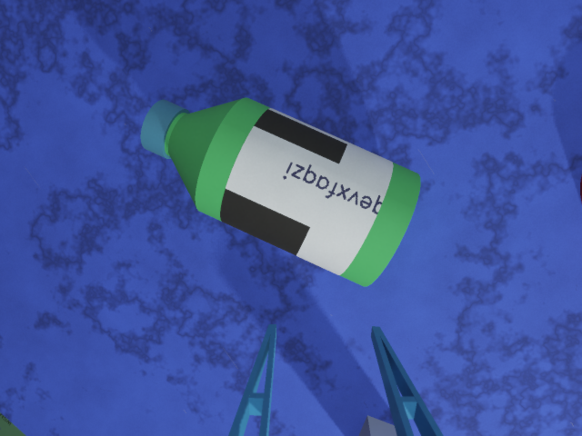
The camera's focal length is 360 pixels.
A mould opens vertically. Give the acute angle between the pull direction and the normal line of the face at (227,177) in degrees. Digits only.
9
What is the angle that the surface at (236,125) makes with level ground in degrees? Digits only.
33
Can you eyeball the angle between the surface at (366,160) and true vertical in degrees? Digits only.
32
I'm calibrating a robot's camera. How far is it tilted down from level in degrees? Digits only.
80
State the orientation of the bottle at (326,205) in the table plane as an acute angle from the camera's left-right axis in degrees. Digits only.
24
